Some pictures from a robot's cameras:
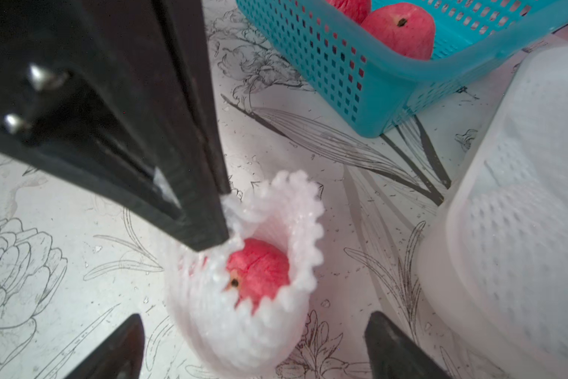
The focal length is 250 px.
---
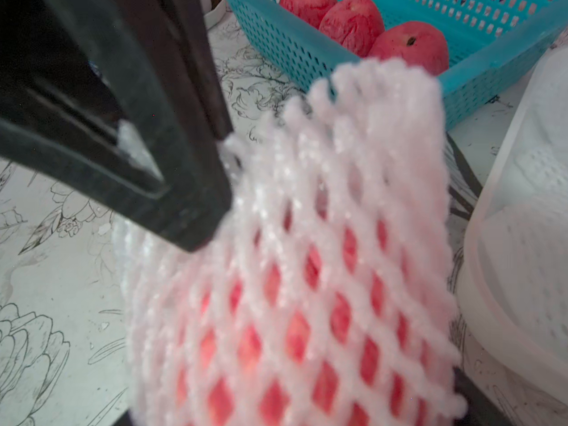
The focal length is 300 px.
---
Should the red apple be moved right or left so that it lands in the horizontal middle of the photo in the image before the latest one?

left

